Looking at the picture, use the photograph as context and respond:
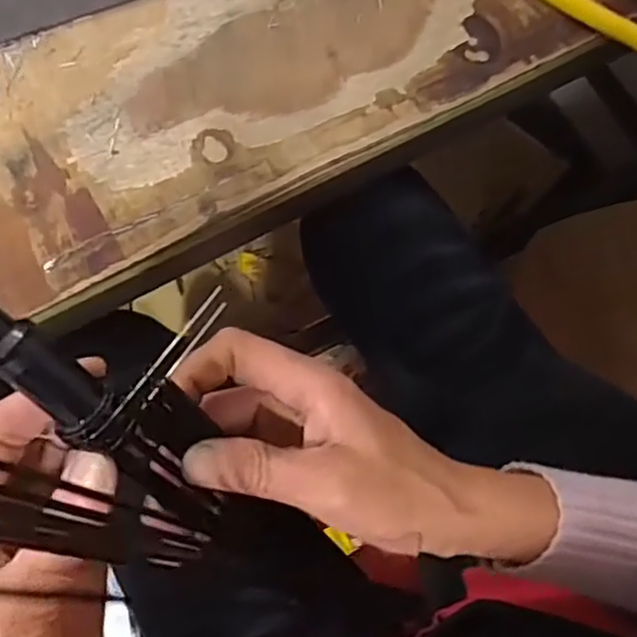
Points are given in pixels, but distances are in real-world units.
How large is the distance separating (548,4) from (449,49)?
0.216 feet

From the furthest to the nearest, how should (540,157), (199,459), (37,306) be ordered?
(540,157) > (37,306) > (199,459)

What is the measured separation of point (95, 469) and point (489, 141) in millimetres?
955

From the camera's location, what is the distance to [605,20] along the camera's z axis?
36.2cm

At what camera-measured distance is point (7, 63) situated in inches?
15.47

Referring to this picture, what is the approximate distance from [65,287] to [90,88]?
12.4cm

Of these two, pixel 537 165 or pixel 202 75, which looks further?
pixel 537 165

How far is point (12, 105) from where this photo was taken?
38.7 cm

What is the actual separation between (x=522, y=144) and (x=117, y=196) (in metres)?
0.820

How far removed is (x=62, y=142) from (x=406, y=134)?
201mm

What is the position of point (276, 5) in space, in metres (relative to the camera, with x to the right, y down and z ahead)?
(-0.026, -0.194, 0.395)

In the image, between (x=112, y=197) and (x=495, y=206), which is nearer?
(x=112, y=197)

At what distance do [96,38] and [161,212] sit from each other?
4.89 inches

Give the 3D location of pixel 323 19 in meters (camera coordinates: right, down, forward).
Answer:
(0.003, -0.183, 0.391)

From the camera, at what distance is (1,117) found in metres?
0.385

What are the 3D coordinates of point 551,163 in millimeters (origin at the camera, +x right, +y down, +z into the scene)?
(375, -249, 1039)

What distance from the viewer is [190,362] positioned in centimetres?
26.7

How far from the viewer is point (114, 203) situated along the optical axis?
37.1 centimetres

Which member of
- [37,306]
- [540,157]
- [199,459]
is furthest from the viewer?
[540,157]

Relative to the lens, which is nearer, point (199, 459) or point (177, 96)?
point (199, 459)

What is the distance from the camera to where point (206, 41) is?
39.3cm

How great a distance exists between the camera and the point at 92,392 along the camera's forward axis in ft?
0.727

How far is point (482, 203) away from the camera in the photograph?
1101mm
